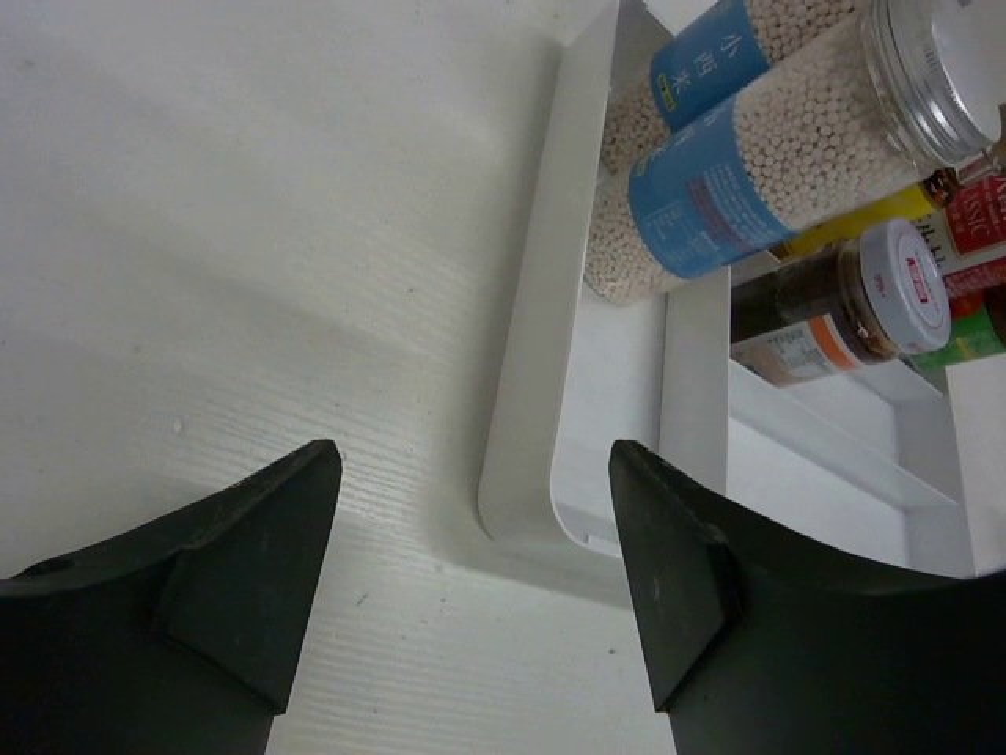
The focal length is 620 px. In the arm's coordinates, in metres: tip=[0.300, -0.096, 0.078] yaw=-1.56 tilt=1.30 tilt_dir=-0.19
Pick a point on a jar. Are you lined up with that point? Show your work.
Jar: at (865, 302)
Spot straight below the gripper: (356, 494)
Gap right in the image ≈ 0.183 m
Gap up in the image ≈ 0.087 m
Image right, in the arm's axes = (cos(yaw), sin(yaw)) = (cos(-1.56), sin(-1.56)) = (0.011, -1.000)
Image up, in the arm's axes = (-sin(yaw), cos(yaw)) = (1.000, 0.011)
Move = gap right × image right + gap up × image up = 0.183 × (0.011, -1.000) + 0.087 × (1.000, 0.011) = (0.089, -0.182) m
New position = tip + move = (0.300, -0.096) + (0.089, -0.182) = (0.389, -0.278) m
Length of the move = √(0.089² + (-0.182)²) = 0.203 m
Lined up (within 0.02 m)? 0.203 ≥ 0.02, so no
